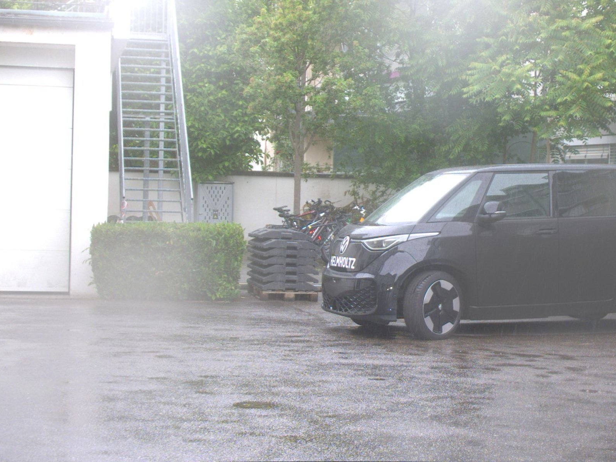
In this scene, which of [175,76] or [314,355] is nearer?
[314,355]

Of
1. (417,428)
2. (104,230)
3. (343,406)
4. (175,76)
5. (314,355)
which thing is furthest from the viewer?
(175,76)

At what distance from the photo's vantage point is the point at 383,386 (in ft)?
33.0

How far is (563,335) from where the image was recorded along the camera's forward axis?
1407cm

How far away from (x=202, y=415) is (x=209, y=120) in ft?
71.2

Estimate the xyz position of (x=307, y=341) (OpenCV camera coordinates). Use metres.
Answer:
(-0.01, 1.06, 12.74)

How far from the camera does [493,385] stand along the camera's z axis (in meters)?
10.4

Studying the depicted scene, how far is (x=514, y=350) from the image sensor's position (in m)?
12.5

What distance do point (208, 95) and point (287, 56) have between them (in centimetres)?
446

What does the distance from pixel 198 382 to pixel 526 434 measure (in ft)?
9.00

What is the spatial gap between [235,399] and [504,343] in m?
4.75

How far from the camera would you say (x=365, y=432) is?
806cm

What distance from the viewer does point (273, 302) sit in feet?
58.7

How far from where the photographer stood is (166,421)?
26.9 ft

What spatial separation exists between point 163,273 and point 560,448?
10.1 metres

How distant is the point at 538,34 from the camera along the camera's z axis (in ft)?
82.2

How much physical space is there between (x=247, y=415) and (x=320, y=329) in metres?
5.80

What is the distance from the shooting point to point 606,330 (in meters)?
15.0

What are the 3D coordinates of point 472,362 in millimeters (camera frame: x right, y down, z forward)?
(1468, 1165, 11723)

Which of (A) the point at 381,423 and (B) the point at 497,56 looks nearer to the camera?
(A) the point at 381,423

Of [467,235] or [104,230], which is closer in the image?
[467,235]

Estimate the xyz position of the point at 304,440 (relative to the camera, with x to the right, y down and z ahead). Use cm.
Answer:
(-2, 122, 773)

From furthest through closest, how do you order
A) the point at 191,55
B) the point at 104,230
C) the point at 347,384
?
the point at 191,55 → the point at 104,230 → the point at 347,384
